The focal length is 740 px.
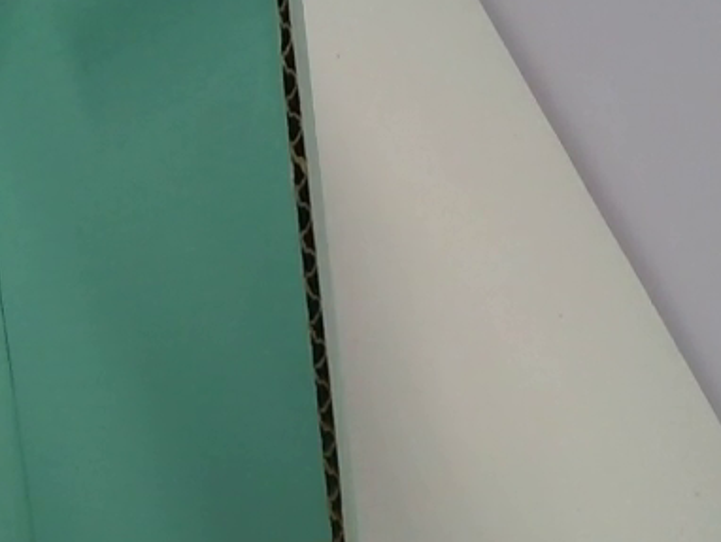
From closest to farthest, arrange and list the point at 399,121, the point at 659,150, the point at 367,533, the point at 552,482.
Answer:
1. the point at 367,533
2. the point at 552,482
3. the point at 399,121
4. the point at 659,150

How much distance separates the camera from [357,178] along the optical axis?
0.39m

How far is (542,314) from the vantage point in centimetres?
43.2

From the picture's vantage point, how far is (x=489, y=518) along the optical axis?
33.5cm

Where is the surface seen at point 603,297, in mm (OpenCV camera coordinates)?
(157, 18, 480)

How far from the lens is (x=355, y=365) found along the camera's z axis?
328 mm

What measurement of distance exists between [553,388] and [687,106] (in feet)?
0.69

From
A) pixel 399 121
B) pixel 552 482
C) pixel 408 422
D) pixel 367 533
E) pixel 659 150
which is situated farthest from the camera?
pixel 659 150

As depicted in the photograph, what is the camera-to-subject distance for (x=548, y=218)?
48.3 centimetres

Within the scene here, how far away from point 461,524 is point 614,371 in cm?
17.7

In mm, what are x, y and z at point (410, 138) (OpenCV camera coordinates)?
(29, -76, 432)

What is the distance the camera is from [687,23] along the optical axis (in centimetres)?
46.9

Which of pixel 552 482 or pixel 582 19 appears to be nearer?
pixel 552 482

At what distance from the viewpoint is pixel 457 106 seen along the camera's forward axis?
0.48m

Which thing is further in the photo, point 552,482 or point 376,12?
point 376,12

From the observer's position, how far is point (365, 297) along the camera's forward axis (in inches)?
13.84

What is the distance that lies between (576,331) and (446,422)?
0.14m

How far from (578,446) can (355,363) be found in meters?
0.15

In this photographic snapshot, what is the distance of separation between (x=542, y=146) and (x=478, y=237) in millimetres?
130

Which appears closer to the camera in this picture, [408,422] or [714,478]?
[408,422]

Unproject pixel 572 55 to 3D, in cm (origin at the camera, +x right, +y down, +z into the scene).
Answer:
(14.9, -15.0, 52.6)

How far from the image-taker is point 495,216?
448 mm

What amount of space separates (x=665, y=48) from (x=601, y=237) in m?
0.13
